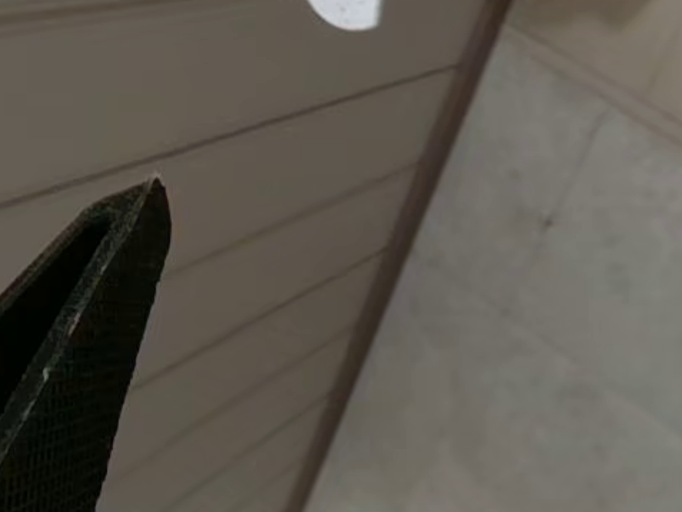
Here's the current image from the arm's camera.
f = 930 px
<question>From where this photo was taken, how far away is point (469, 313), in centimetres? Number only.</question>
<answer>114.3</answer>
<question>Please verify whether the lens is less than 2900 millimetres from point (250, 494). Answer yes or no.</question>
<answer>Yes</answer>
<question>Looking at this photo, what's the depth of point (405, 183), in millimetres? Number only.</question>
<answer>1088</answer>
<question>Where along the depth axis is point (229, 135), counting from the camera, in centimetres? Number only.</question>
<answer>75.5</answer>
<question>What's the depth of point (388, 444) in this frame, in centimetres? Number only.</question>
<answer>129.3</answer>
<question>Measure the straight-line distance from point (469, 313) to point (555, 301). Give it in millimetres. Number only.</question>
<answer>120</answer>
